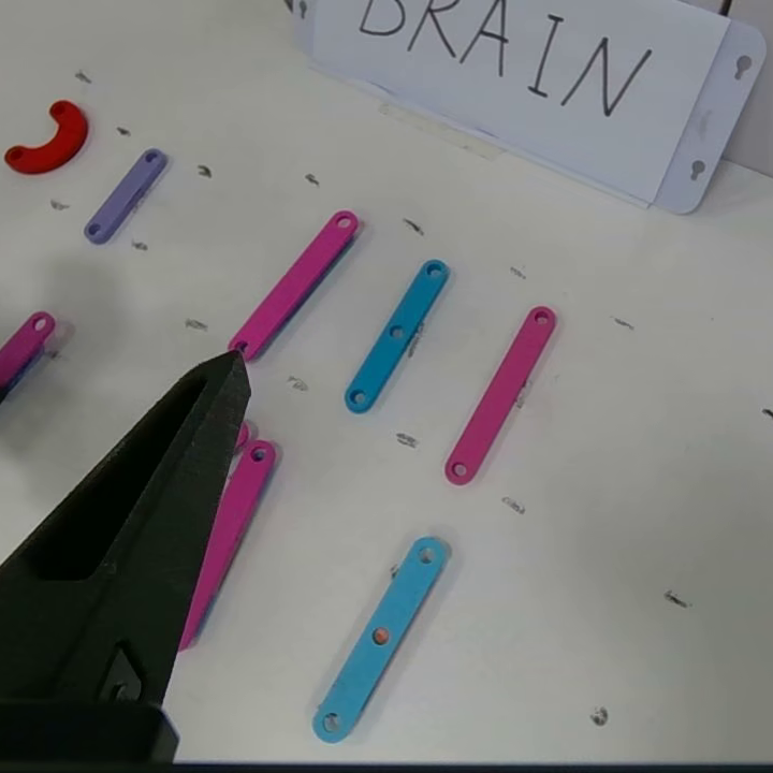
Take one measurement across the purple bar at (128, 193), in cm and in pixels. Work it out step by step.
Physical size: about 8.7 cm
Edge pixels: (91, 242), (161, 152)
Apparent size = sqrt((161 - 91)^2 + (242 - 152)^2) = 114 px
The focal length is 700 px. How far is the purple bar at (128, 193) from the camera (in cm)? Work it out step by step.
Depth = focal length * physical size / apparent size = 700 * 8.7 / 114 = 53.4 cm
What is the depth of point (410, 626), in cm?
39.3
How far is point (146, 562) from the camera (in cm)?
9.7
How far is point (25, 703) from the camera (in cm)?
7.2
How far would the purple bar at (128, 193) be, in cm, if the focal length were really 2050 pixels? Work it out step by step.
Depth = focal length * physical size / apparent size = 2050 * 8.7 / 114 = 156.4 cm
